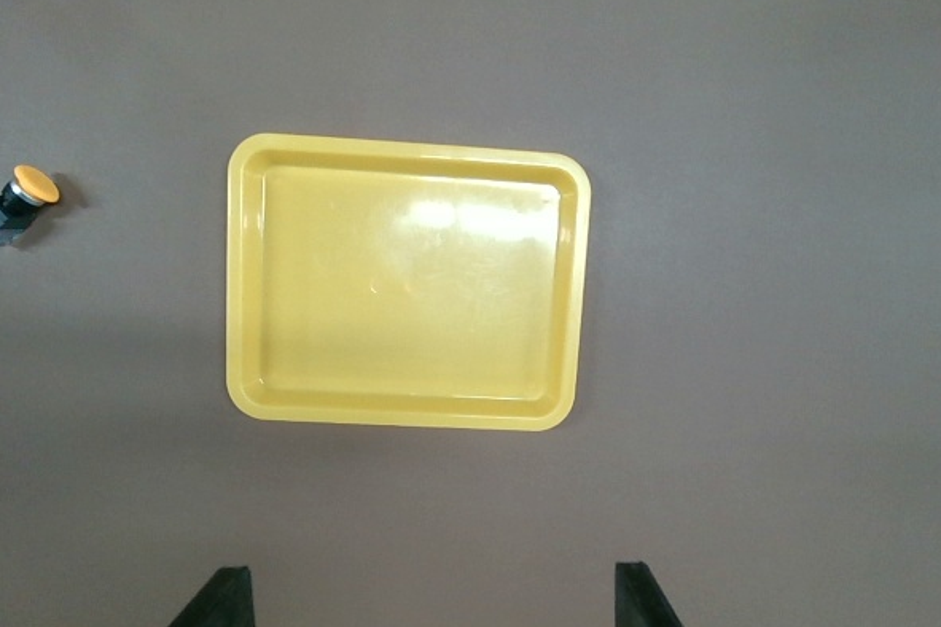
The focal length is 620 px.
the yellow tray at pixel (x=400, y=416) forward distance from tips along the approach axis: 0.427 m
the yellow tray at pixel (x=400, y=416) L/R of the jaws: Left
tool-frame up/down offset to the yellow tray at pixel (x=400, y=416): Down: 0.052 m
